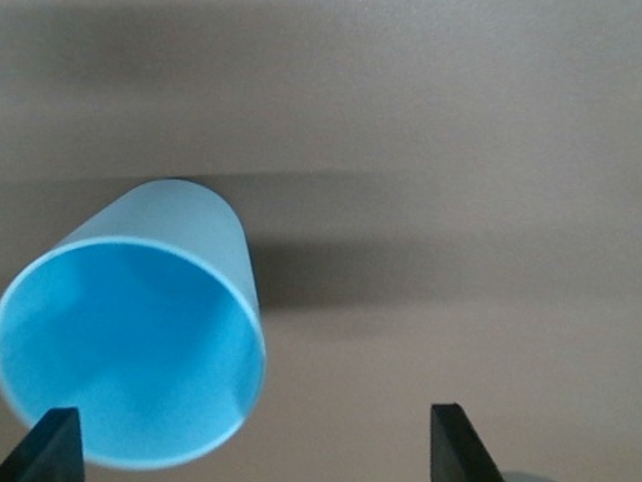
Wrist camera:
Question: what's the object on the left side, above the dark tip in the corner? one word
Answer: Cup

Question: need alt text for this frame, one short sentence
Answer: A light blue cup on a plain greyish surface, with dark gripper tips at the bottom edge.

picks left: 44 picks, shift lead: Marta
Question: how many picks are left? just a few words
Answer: 44 picks

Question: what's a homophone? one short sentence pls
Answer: A homophone is a word that sounds the same as another but has a different meaning, like "flour" and "flower".

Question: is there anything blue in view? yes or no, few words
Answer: Yes, there is.

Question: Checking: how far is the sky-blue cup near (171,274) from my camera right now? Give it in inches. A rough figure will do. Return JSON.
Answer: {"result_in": 9}

